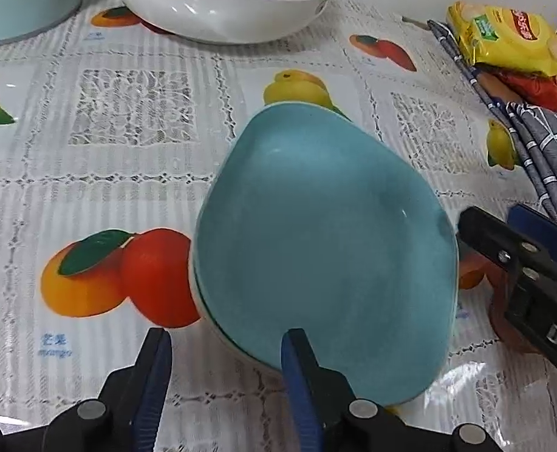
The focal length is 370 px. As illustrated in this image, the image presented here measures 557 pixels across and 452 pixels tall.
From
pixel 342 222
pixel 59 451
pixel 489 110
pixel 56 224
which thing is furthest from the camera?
pixel 489 110

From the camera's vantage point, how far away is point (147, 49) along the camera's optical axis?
0.253 metres

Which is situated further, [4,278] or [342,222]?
[342,222]

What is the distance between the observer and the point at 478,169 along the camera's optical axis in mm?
312

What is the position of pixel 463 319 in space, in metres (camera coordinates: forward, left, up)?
(0.227, -0.128, -0.061)

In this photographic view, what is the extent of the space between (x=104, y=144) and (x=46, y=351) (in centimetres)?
12.2

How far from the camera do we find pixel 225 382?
0.535 ft

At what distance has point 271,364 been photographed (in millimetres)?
135

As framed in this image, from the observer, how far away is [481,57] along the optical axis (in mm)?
386

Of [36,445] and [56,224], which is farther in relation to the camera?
[56,224]

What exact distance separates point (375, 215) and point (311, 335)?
83 mm

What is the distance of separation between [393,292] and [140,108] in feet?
0.630

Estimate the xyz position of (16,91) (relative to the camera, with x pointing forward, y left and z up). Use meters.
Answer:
(0.199, 0.175, 0.097)

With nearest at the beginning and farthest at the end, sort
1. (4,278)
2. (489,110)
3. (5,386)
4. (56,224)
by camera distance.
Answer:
(5,386) → (4,278) → (56,224) → (489,110)

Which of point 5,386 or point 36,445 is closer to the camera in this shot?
point 36,445

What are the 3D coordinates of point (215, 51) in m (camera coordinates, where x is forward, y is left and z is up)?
(0.272, 0.046, 0.139)

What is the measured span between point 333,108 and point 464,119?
0.547ft

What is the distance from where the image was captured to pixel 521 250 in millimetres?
137

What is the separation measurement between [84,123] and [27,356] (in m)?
0.143

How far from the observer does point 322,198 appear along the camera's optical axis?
20.6 cm

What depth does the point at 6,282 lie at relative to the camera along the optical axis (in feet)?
0.483

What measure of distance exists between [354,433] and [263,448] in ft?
0.338

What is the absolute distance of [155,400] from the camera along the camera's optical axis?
0.088 m
